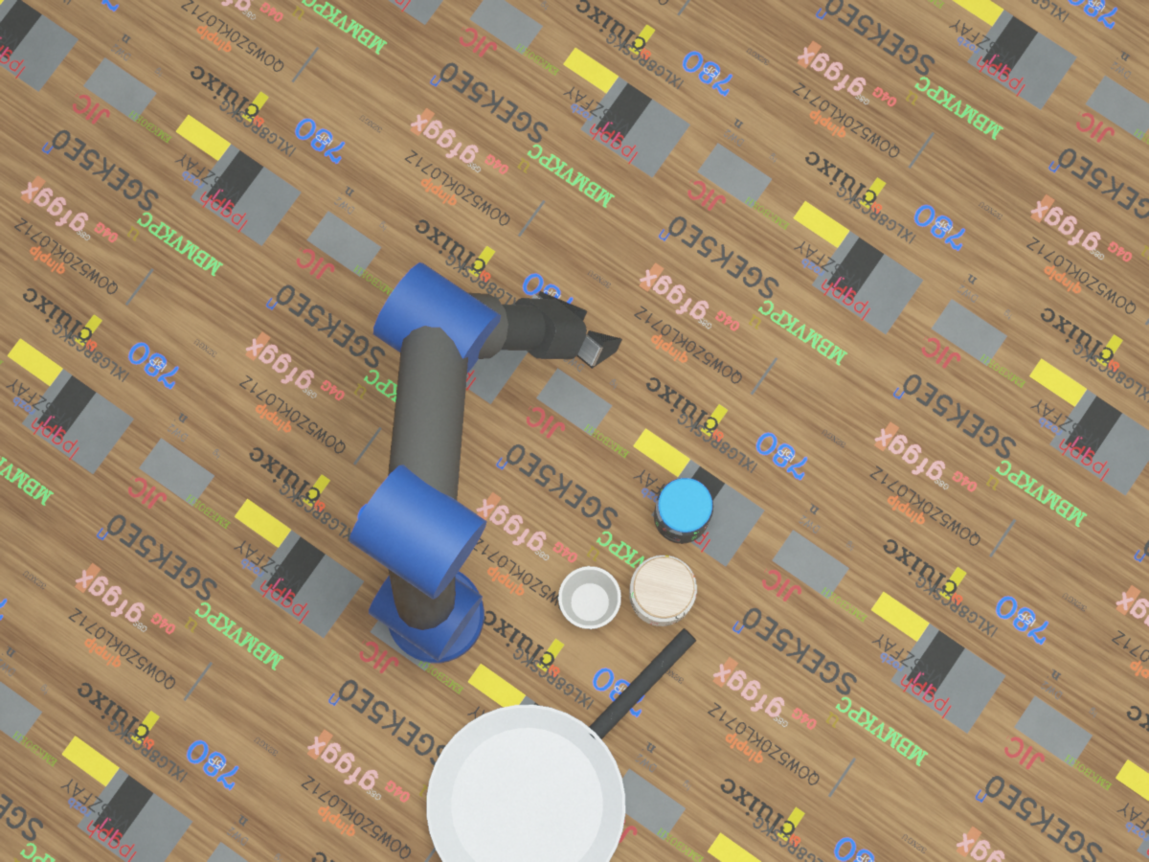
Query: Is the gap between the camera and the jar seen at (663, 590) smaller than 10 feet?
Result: yes
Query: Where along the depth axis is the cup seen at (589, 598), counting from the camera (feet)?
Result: I'd estimate 8.6 feet.
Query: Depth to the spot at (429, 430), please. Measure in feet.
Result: Depth: 6.8 feet.
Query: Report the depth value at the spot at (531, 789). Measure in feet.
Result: About 8.5 feet from the camera.
